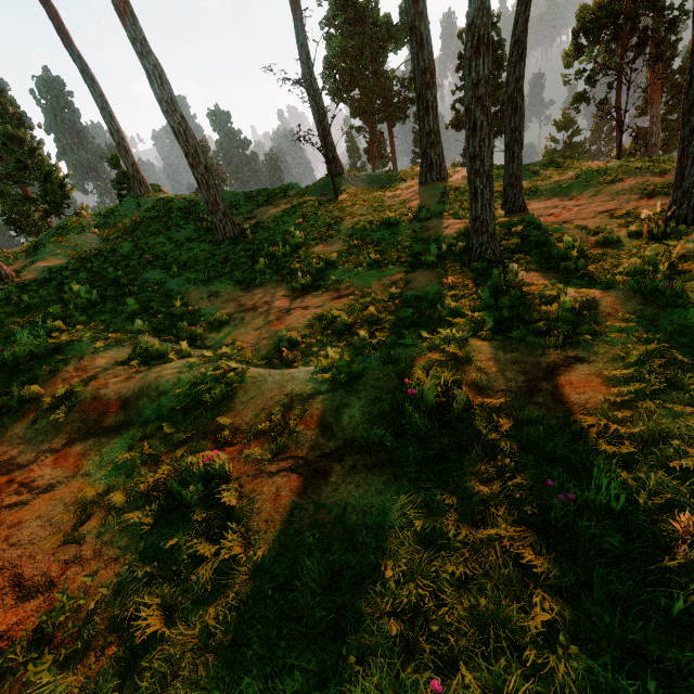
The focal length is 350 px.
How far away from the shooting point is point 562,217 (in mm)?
11867

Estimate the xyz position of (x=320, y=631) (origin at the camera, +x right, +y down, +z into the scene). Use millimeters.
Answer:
(-170, 1817, 2215)

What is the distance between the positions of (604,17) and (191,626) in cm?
4383

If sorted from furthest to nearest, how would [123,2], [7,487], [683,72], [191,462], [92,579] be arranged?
[683,72], [123,2], [7,487], [191,462], [92,579]

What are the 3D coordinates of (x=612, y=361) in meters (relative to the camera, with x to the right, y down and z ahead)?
(2.95, 0.16, 3.86)

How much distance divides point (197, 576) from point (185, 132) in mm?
15225

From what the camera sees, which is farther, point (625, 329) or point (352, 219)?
point (352, 219)

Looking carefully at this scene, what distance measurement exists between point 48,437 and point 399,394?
4.75 m

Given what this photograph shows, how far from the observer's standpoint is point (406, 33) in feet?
160

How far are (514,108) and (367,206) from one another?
6.44 m

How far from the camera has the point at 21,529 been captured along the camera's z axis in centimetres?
339

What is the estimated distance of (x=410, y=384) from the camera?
3928 millimetres

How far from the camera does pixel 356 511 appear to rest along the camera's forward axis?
2.91m

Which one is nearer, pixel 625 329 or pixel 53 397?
pixel 625 329

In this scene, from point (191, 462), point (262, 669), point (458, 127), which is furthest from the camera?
point (458, 127)

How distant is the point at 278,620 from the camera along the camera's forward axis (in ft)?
7.53

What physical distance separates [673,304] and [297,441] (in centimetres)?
495

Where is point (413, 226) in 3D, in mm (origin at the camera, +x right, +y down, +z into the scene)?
(2390, -4334, 12438)

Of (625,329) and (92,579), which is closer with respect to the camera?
(92,579)

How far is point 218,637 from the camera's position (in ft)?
7.50

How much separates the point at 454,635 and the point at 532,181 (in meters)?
18.6

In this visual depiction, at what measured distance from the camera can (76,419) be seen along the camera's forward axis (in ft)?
15.8

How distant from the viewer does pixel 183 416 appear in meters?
4.51
